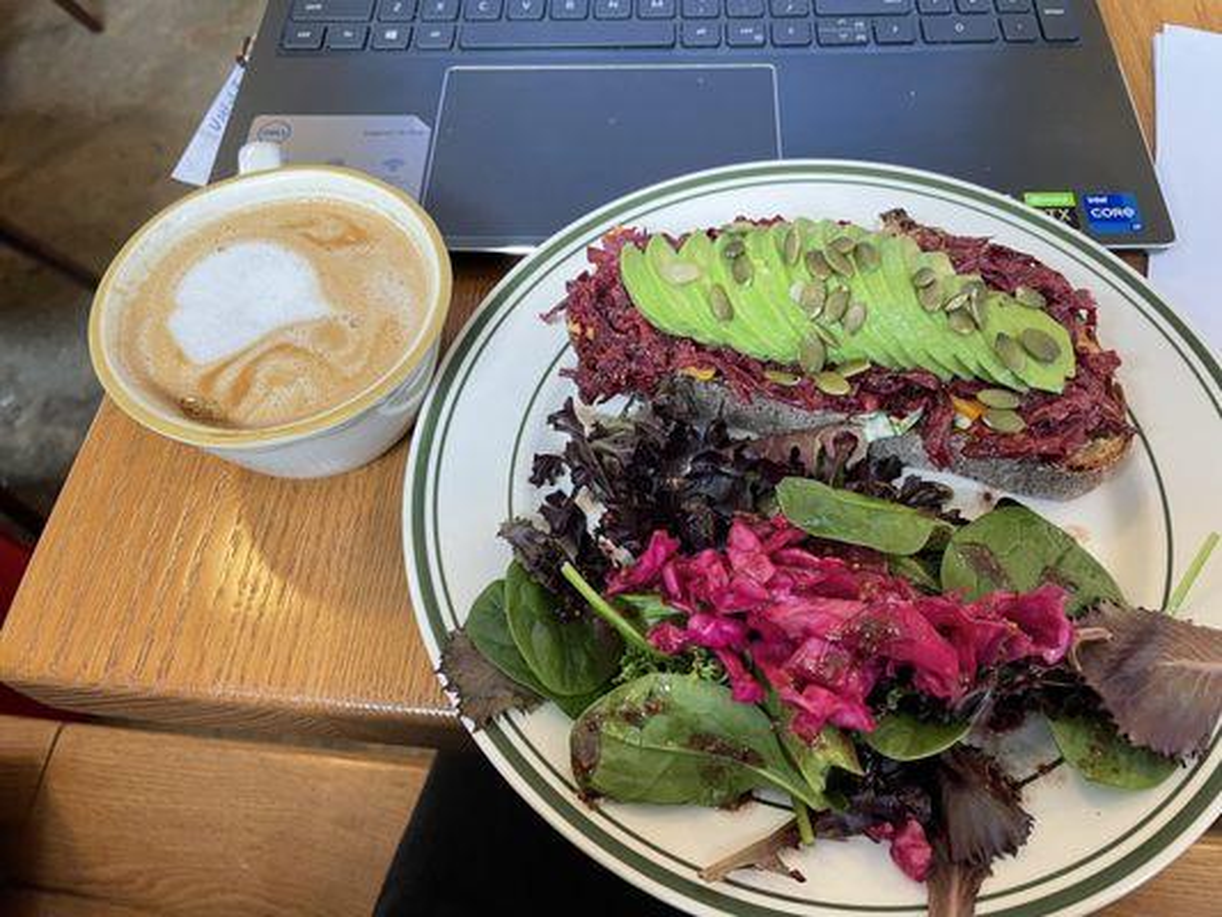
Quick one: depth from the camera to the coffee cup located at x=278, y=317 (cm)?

Depth: 45.3cm.

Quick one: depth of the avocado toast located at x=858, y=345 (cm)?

Depth: 44.4cm.

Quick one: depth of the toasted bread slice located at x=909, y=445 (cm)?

Depth: 46.0cm.

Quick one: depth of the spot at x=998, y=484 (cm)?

Depth: 46.3cm.

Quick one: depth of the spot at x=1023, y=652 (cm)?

Depth: 38.7cm.

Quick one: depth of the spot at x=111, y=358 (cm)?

Depth: 43.3cm.

